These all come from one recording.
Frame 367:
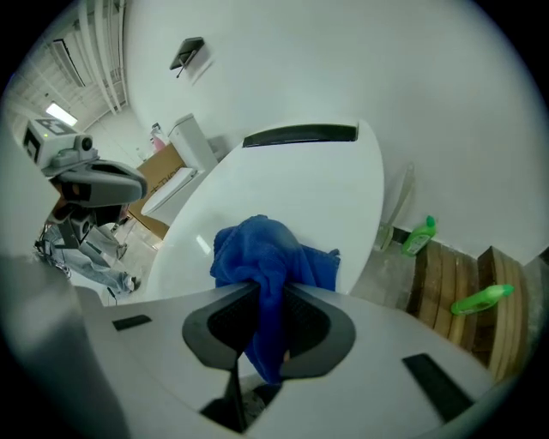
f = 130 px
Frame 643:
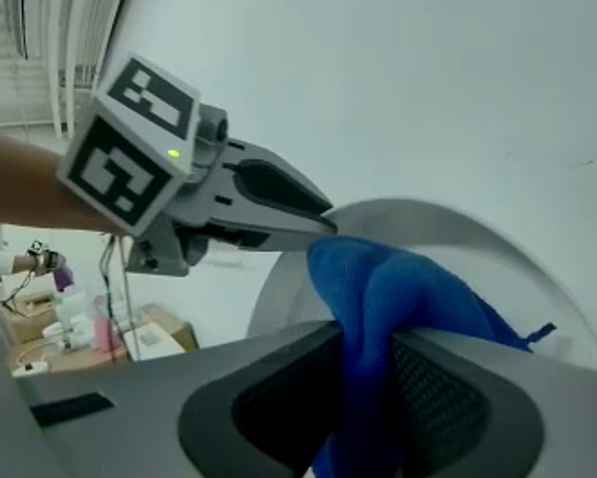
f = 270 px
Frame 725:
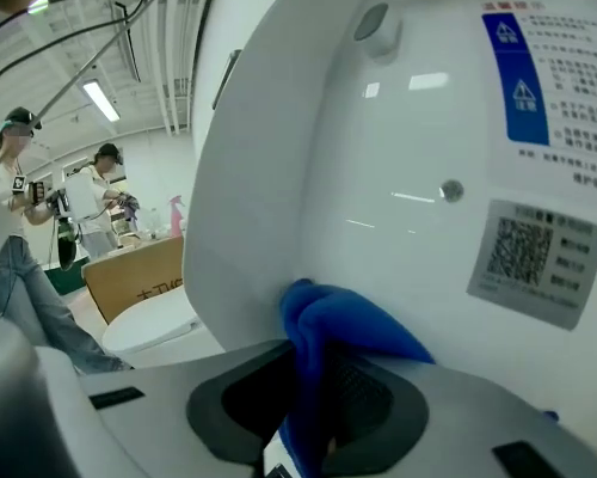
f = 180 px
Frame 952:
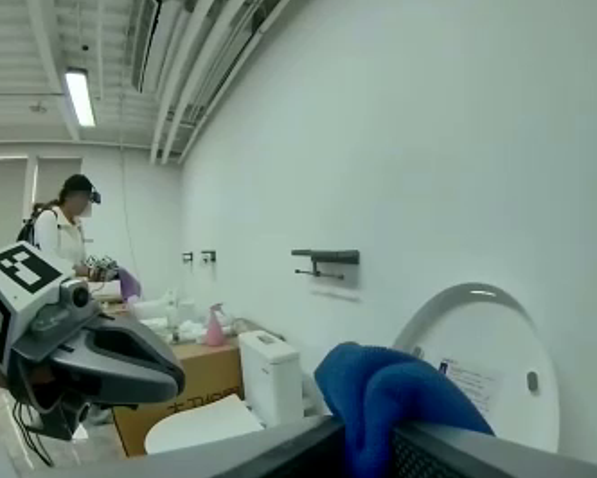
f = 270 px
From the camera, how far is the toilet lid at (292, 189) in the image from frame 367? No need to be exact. 183 millimeters
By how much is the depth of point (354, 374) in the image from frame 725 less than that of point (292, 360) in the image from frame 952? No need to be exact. 870 millimeters
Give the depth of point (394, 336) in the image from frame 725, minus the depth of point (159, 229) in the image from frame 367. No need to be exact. -804 millimeters
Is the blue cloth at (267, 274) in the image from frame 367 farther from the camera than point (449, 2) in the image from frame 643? no
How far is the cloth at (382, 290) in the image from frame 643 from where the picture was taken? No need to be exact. 101 millimeters
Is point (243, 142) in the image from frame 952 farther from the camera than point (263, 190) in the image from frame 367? yes
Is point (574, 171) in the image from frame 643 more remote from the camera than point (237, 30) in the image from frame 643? no
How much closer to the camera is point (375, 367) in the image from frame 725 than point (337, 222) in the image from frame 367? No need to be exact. 72 millimeters
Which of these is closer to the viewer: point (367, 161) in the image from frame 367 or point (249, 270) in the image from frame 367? point (249, 270) in the image from frame 367
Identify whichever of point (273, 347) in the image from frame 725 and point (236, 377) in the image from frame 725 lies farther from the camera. point (273, 347) in the image from frame 725
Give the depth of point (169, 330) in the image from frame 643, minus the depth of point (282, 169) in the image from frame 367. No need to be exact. 853 millimeters
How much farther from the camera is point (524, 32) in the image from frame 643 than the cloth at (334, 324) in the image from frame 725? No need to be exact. 63 millimeters
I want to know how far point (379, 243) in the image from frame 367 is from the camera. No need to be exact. 510 millimeters
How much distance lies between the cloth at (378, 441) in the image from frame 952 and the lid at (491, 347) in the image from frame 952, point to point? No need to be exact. 528 millimeters
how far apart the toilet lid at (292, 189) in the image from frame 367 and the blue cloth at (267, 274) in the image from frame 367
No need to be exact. 125 millimeters
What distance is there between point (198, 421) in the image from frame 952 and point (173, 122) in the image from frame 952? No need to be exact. 3151 millimeters
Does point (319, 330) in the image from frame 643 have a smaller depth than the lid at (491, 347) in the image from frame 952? yes
